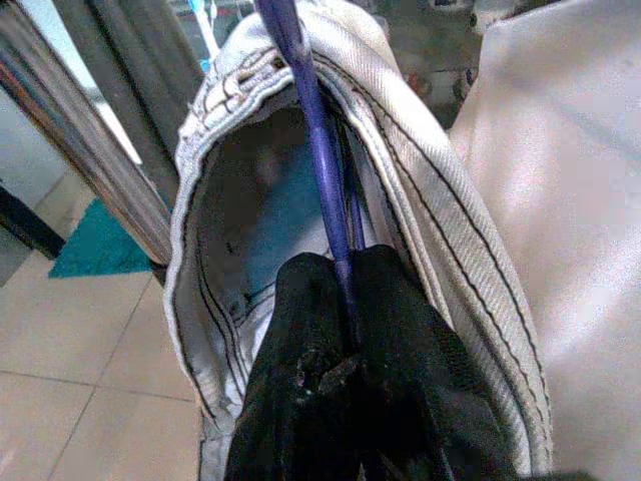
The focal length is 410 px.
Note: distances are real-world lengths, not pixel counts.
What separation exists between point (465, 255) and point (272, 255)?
6.7cm

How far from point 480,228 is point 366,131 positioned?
3.0 centimetres

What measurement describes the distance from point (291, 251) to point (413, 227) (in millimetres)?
57

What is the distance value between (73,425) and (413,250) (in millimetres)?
1145

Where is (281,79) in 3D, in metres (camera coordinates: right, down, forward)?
(-0.008, -0.032, 0.082)

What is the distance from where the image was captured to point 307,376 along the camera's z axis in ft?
0.20

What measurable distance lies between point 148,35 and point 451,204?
83.7 centimetres

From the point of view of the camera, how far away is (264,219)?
128 mm

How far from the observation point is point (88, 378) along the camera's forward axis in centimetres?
101.6

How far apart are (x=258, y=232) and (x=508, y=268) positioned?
0.07m

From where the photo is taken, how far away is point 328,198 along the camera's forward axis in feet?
0.28

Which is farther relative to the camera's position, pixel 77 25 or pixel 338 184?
pixel 77 25

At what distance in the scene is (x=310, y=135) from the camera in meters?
0.09

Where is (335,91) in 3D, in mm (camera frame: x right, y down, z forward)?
(3, -30, 85)

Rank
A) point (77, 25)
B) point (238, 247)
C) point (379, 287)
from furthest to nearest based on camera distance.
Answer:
1. point (77, 25)
2. point (238, 247)
3. point (379, 287)

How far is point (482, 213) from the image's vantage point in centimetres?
8.1

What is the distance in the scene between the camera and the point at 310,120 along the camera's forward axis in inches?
3.32

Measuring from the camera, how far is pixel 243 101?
0.09 meters

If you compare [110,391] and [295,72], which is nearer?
[295,72]

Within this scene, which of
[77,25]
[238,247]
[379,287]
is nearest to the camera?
[379,287]

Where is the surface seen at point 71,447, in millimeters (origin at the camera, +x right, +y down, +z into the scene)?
(-569, 480, 921)

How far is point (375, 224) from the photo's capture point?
0.10m

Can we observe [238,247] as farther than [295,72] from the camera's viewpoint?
Yes
